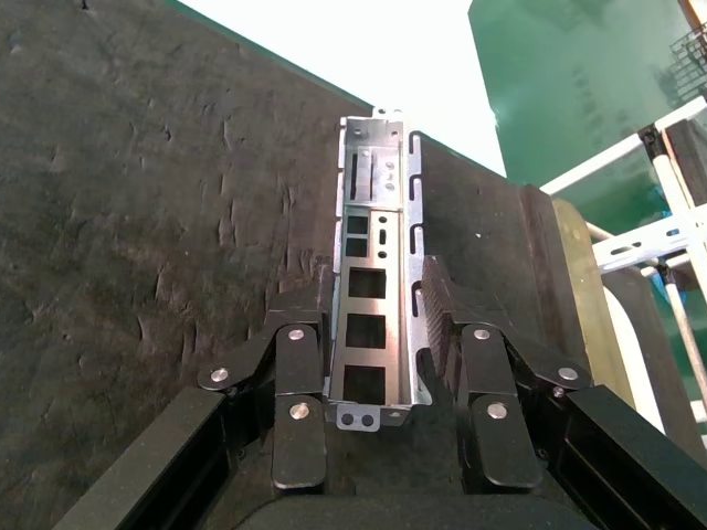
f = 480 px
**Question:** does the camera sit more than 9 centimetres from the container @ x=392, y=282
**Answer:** yes

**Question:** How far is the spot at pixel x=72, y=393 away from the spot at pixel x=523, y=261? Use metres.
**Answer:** Roughly 0.252 metres in a straight line.

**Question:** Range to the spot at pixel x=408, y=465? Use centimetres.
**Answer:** About 19.3 centimetres from the camera.

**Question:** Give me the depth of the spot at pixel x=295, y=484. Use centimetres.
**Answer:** It's roughly 7.8 centimetres from the lens.

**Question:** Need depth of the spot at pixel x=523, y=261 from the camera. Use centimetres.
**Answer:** That's 30.1 centimetres.

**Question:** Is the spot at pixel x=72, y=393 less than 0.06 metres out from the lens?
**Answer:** no

